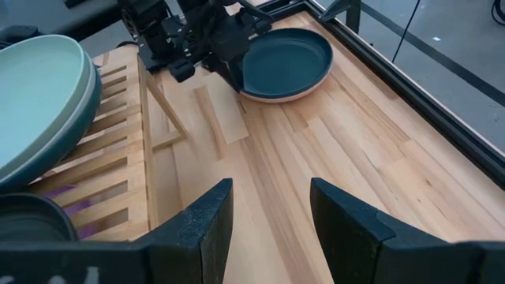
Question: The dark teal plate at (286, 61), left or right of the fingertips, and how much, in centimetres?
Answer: 5.8 centimetres right

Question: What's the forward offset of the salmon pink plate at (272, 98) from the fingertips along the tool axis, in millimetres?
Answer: 345 millimetres

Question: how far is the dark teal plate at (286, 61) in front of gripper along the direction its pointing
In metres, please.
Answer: 0.437 metres

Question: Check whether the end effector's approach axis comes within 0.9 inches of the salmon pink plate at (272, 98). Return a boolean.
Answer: False

